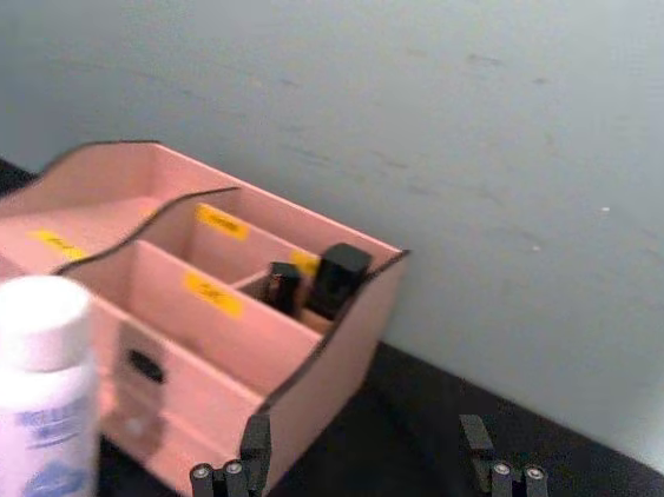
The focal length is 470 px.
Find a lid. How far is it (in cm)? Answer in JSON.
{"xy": [37, 312], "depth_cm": 17.6}
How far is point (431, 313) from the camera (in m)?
0.481
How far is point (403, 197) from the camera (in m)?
0.453
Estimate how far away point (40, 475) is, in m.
0.200
